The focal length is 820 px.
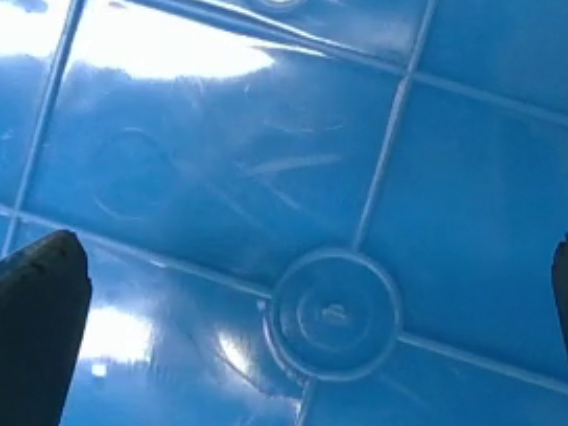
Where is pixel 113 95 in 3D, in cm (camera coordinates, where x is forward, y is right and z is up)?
(17.8, -3.7, 2.6)

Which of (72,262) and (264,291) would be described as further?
(264,291)

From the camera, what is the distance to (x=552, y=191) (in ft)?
0.557

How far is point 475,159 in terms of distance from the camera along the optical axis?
0.561ft

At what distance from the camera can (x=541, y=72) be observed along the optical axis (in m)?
0.166

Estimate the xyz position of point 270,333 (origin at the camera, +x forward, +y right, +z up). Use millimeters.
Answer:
(181, -3, -26)

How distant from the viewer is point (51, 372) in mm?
134

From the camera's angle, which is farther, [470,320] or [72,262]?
[470,320]

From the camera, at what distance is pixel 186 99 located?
17.6 centimetres

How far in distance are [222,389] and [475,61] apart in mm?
90

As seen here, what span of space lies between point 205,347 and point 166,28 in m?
0.070

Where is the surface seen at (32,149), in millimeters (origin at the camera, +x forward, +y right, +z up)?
(182, -55, 14)

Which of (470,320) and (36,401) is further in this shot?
(470,320)

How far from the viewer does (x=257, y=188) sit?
0.581ft

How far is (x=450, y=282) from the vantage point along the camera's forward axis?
17.5 cm

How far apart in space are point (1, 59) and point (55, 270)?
68 mm

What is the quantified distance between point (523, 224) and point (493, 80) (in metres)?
0.031

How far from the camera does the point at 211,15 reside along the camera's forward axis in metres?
0.173

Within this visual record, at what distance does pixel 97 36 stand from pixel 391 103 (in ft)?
0.215

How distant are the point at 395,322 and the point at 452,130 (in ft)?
0.142

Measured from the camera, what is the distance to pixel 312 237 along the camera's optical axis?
0.177m
